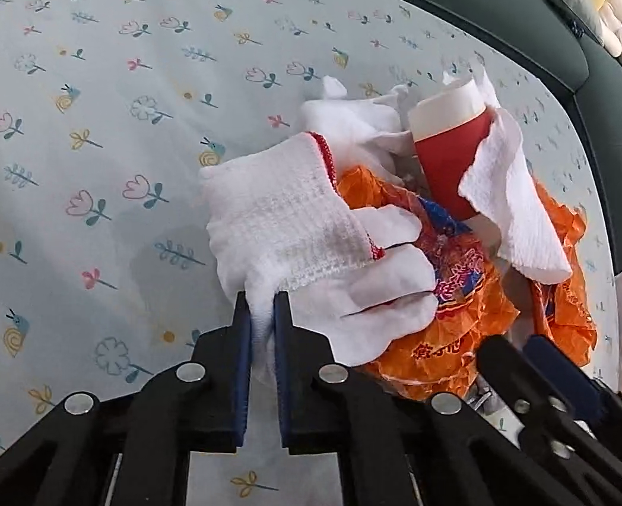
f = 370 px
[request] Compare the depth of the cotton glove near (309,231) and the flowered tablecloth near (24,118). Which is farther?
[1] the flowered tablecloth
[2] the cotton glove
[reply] [1] the flowered tablecloth
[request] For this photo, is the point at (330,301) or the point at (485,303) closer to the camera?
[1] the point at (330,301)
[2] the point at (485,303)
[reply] [1] the point at (330,301)
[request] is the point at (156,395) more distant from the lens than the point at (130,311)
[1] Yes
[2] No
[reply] [2] No
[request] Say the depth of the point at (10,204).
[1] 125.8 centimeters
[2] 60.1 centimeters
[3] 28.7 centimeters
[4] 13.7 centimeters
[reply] [4] 13.7 centimeters
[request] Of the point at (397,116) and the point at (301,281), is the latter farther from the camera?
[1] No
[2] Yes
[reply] [1] No
